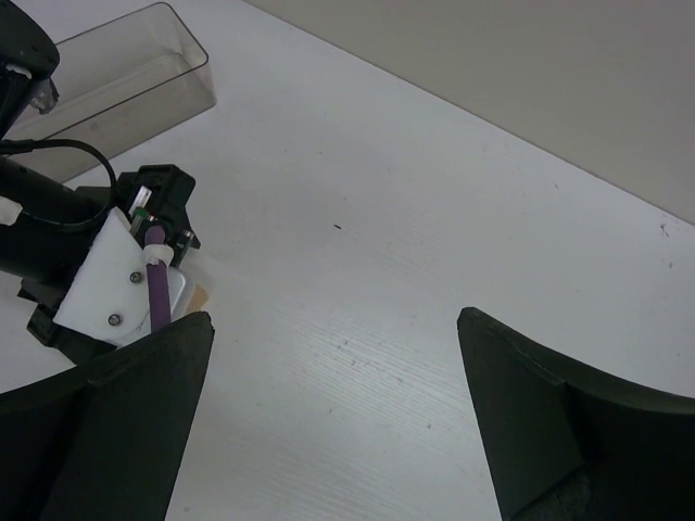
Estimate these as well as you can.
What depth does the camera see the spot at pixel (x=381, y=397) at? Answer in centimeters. 37.2 centimeters
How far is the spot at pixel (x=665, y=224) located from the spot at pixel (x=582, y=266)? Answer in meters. 0.124 meters
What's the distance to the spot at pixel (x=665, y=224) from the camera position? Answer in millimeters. 473 millimeters
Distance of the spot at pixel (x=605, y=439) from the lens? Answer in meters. 0.063 meters
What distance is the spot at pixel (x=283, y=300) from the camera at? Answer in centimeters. 38.4 centimeters
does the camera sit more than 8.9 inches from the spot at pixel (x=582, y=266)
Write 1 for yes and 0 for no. 1
